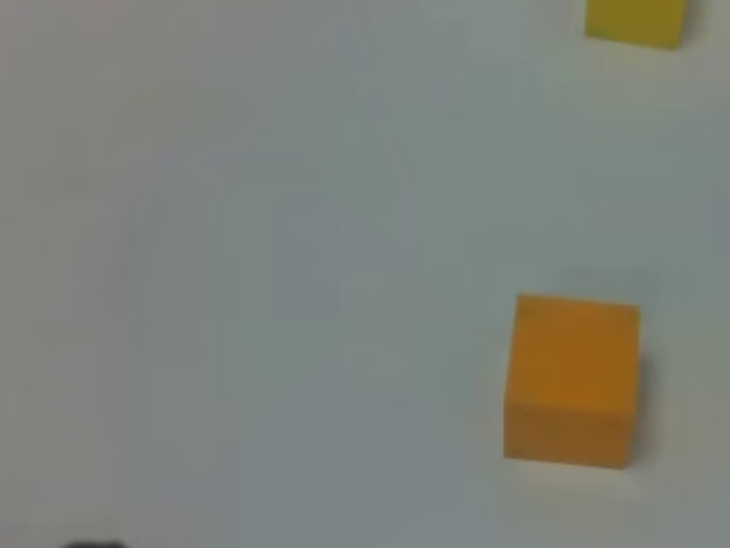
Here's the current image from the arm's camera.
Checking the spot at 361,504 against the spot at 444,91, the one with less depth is the spot at 361,504.
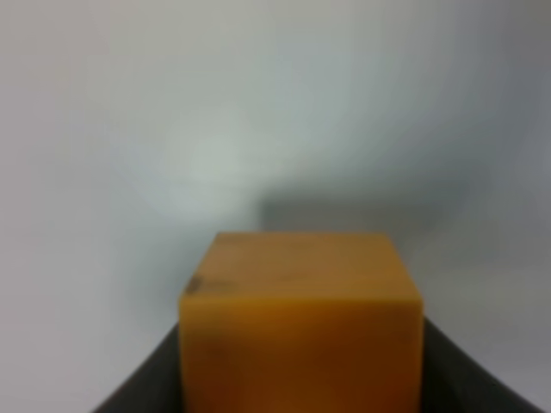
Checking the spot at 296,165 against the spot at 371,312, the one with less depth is the spot at 371,312.
